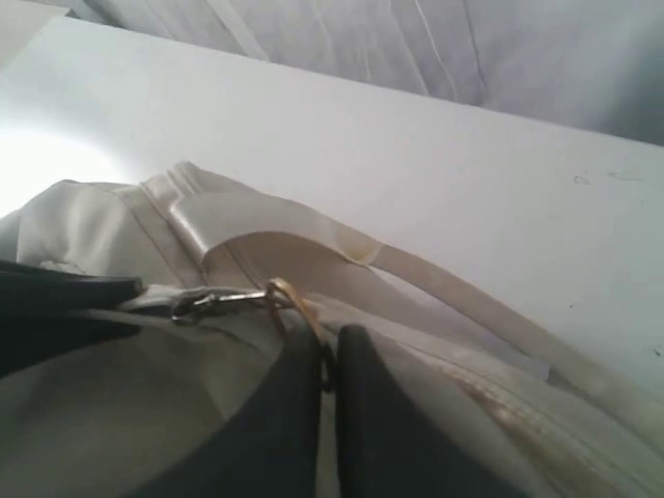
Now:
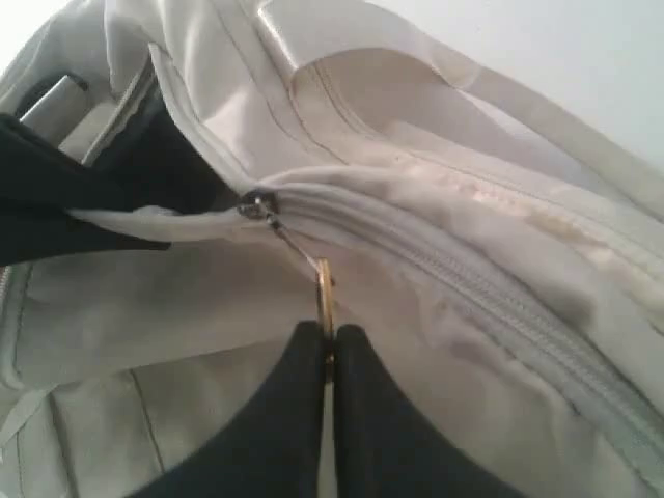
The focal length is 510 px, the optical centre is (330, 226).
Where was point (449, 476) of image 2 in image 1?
on the gripper
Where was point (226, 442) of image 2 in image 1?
on the gripper
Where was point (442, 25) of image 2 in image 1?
[354, 208]
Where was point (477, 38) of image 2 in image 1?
[384, 218]
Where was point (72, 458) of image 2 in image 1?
out of view
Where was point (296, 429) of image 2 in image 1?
on the gripper
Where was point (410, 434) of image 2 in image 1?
on the gripper
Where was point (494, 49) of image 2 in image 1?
[398, 226]
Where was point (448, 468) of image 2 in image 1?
on the gripper
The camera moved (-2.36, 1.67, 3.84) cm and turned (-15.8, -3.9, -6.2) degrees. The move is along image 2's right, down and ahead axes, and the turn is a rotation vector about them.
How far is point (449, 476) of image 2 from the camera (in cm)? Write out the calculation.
Same point in image 1: it moves with the camera, so can't triangulate
Depth ≈ 6.3 cm
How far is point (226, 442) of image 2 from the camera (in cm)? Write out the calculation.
Same point in image 1: it moves with the camera, so can't triangulate
Depth ≈ 7.0 cm
